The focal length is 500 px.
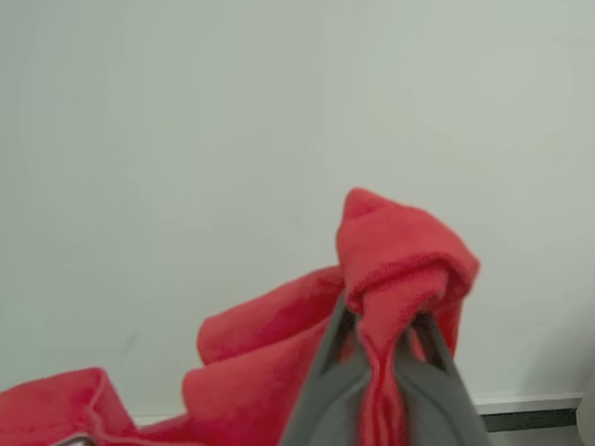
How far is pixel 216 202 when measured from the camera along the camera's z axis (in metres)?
0.587

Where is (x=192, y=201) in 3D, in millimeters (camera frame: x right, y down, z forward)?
(-116, -23, 584)

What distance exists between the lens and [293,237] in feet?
2.008

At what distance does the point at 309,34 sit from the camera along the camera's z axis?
0.531m

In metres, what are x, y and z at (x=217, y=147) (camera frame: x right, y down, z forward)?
(-0.085, -0.081, 0.565)

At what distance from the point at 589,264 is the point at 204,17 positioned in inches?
23.48

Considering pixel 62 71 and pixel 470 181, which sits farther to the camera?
pixel 470 181

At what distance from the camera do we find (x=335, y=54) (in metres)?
0.539

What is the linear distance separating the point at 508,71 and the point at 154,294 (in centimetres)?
49.7

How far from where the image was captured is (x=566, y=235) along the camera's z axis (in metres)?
0.647

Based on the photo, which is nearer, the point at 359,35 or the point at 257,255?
the point at 359,35

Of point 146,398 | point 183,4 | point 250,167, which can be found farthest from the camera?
point 146,398

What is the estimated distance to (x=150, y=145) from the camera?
559 millimetres

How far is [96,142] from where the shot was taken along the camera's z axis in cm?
55.3

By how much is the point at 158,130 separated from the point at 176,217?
3.89 inches

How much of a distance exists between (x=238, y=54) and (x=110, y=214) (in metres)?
0.225

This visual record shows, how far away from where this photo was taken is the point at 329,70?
0.544 m

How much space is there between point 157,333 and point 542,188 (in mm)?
531

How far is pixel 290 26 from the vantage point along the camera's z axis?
1.728 feet

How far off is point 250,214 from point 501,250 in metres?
0.338

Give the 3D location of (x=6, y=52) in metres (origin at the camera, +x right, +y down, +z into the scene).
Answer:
(-0.274, -0.161, 0.516)

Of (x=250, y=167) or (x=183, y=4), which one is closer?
(x=183, y=4)

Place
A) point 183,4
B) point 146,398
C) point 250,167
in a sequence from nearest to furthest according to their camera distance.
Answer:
point 183,4, point 250,167, point 146,398
